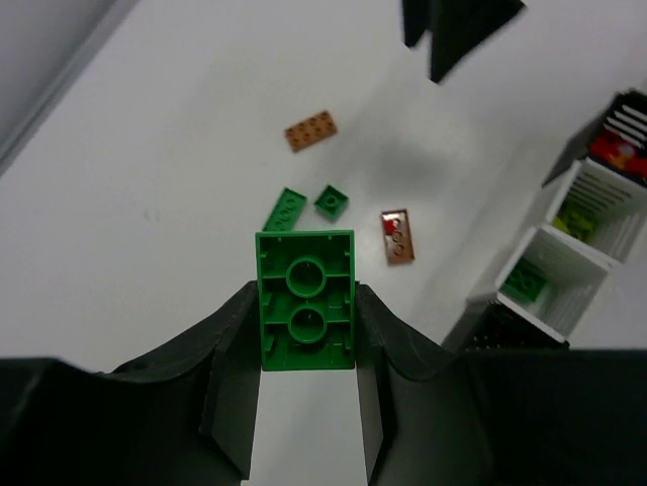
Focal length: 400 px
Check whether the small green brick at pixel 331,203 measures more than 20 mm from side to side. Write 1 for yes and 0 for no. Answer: 1
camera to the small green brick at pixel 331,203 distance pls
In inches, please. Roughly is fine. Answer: about 19 in
